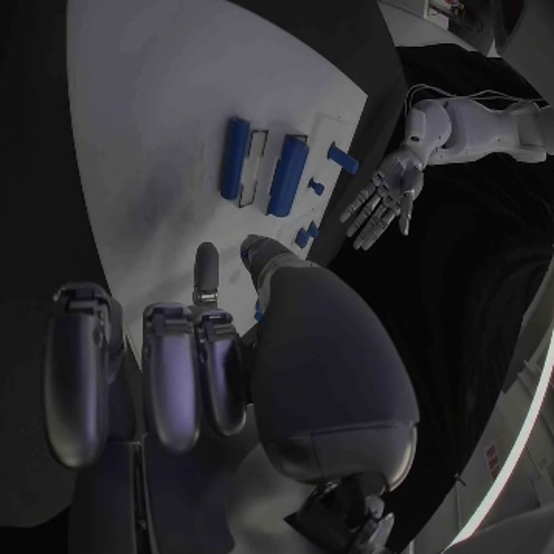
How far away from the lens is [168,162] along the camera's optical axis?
4.02 inches

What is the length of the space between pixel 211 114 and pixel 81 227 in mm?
91

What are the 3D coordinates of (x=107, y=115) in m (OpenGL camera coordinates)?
(-0.073, 0.060, -0.063)

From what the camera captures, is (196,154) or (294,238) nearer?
(196,154)

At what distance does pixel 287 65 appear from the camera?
0.131 metres

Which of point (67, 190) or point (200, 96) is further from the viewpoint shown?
point (200, 96)

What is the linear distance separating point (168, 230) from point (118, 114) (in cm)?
7.0

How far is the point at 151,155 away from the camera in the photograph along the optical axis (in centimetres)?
9.1

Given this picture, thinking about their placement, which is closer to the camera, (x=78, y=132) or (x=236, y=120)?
(x=78, y=132)

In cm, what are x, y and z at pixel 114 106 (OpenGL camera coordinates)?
(-7.0, 6.3, -6.3)

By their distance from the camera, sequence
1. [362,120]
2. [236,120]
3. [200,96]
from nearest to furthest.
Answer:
[200,96]
[236,120]
[362,120]

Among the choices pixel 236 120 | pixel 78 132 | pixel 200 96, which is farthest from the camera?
pixel 236 120

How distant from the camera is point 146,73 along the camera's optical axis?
0.067 m

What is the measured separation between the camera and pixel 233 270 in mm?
219

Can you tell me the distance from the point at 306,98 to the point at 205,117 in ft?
0.354

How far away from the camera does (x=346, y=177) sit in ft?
1.227

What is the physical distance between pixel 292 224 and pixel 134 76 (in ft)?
0.752

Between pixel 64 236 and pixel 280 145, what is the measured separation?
0.170m

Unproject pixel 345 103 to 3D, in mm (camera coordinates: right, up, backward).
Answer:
(90, 173, -224)

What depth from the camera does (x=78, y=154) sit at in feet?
0.195

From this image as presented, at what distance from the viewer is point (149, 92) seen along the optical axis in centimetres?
7.3

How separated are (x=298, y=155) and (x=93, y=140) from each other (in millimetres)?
143

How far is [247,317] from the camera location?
31.6 centimetres
